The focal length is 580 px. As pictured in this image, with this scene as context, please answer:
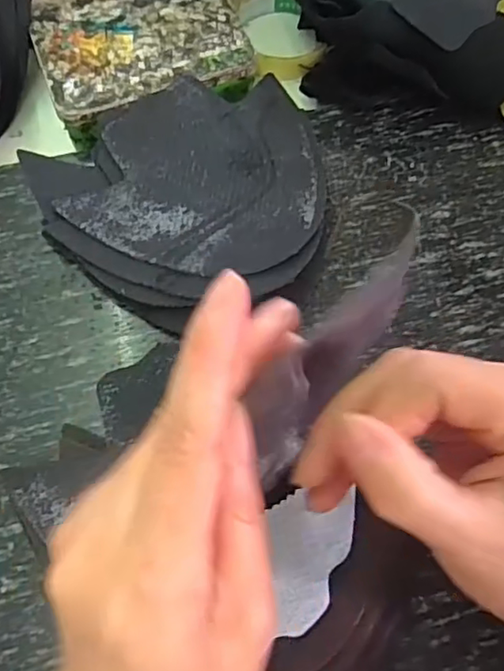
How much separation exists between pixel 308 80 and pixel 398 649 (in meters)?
0.396

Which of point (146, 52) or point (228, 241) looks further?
point (146, 52)

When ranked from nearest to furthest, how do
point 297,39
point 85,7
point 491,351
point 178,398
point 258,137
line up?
point 178,398
point 491,351
point 258,137
point 85,7
point 297,39

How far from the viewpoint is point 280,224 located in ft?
1.211

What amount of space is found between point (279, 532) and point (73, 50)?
361 millimetres

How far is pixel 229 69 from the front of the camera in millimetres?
412

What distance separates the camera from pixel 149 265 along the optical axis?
0.362m

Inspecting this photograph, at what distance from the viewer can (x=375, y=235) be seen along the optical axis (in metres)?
0.391

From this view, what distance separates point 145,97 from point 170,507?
337mm

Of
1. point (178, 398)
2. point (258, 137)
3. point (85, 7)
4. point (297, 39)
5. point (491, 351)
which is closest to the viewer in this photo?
point (178, 398)

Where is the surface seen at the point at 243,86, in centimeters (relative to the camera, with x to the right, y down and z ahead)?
(-0.6, -18.5, 42.6)

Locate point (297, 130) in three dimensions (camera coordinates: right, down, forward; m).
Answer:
(0.032, -0.144, 0.400)

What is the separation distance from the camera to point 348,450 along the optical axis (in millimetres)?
176

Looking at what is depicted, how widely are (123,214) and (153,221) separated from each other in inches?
0.82

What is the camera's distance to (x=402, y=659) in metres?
0.298

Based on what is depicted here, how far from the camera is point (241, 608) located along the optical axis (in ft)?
0.536

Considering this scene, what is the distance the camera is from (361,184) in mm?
407

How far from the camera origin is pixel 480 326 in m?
0.366

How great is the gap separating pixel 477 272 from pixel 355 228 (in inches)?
3.36

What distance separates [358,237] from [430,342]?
0.086 m

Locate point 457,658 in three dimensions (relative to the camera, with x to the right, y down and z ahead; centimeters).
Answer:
(10.5, 16.4, 30.1)

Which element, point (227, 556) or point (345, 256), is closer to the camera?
point (227, 556)

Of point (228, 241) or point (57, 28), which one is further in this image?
point (57, 28)
